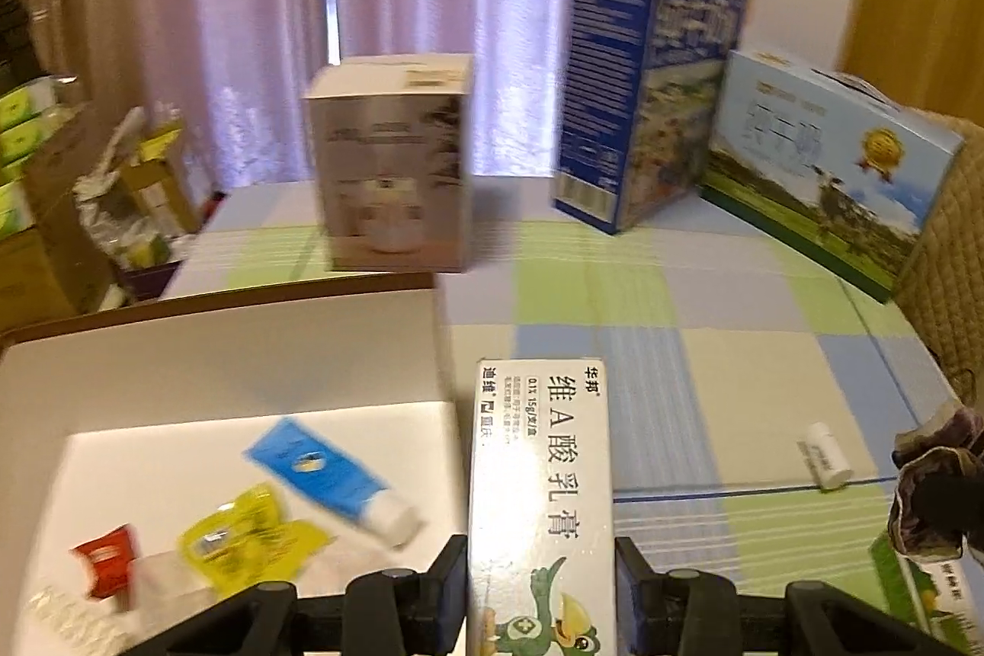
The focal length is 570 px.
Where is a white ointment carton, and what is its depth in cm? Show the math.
Position in the image: (542, 523)
Opposite edges: (468, 532), (612, 530)
Size in the image = sqrt((612 - 468)^2 + (532 - 530)^2) = 144 px
Real size ≈ 3.1 cm
Depth = focal length * real size / size in the image = 570 * 3.1 / 144 = 12.3 cm
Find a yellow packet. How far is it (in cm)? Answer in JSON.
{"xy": [243, 545], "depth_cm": 29.5}
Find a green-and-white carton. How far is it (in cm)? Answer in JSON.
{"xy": [933, 606], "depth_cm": 28.6}
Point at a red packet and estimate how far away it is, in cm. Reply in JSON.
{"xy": [110, 561], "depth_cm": 26.5}
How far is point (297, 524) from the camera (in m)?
0.304
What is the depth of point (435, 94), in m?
0.377
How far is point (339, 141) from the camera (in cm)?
40.0
